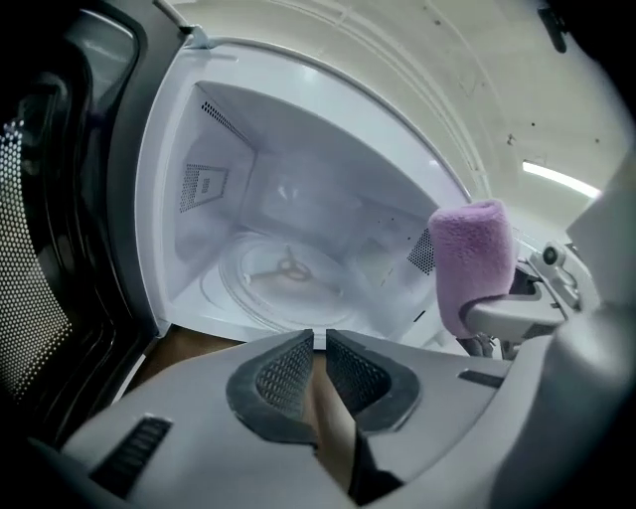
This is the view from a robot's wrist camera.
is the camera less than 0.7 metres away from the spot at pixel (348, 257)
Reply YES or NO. YES.
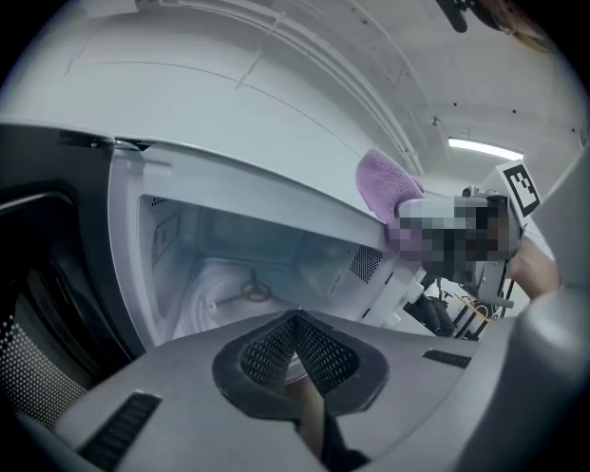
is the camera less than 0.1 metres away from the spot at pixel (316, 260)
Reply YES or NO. NO.
